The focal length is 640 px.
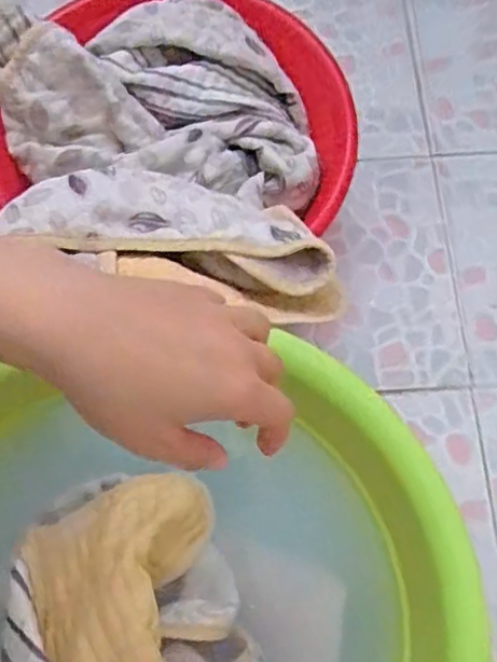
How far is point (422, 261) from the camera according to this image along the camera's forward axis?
0.77 m

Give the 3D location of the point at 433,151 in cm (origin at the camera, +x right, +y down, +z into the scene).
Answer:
(23.0, -22.1, 82.2)

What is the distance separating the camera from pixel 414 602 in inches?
19.99

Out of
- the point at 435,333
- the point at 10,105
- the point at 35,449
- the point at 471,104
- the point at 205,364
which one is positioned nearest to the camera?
the point at 205,364

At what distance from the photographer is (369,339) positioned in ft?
2.38

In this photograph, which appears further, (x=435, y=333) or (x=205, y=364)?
(x=435, y=333)

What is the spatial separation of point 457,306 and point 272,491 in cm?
33.5

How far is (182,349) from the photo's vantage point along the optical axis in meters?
0.27

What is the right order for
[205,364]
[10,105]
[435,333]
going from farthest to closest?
[435,333] → [10,105] → [205,364]

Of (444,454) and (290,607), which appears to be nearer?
(290,607)

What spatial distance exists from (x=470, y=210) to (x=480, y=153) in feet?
0.29

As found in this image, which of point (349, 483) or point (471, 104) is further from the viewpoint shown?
point (471, 104)

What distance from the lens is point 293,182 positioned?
0.64 metres

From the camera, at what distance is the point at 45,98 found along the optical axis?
0.64m

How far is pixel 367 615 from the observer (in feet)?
1.72

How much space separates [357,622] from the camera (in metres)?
0.52

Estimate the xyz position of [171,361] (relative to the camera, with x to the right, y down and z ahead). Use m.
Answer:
(-0.032, 0.013, 0.270)

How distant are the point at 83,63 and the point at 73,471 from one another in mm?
378

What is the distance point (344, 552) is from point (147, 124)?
452mm

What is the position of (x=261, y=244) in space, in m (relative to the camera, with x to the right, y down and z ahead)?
(0.011, -0.072, 0.547)

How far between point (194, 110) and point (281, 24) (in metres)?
0.13

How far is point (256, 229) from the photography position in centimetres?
55.1

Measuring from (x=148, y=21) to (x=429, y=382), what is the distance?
0.48 m
